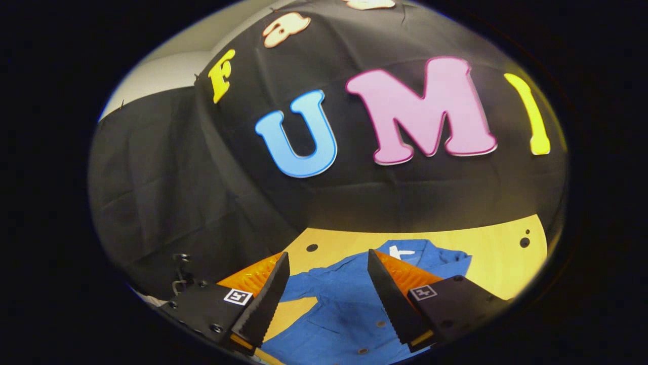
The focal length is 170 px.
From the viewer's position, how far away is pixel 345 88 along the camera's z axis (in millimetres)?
380

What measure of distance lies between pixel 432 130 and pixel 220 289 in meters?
0.493

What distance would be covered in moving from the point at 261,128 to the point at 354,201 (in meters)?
0.483

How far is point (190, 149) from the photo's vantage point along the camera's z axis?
506 millimetres

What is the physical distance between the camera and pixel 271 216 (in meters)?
0.857

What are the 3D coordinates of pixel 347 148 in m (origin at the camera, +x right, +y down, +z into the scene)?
(0.068, -0.134, 0.492)

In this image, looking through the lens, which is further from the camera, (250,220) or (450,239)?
(250,220)

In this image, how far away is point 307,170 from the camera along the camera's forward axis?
0.594 metres

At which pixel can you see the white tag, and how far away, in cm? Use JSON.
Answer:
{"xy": [397, 253], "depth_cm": 47.4}

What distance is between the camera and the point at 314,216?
0.753 m

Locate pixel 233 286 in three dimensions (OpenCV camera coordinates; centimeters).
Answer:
(-6.1, 7.4, 7.4)

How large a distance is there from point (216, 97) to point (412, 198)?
102.9cm

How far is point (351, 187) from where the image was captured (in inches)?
22.41

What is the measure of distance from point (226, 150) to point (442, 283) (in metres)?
0.896

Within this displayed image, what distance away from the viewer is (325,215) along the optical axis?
0.715 m

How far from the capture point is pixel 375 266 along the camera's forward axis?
4.67 inches

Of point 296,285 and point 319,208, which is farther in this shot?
point 319,208

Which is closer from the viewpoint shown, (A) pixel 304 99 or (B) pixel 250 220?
(A) pixel 304 99
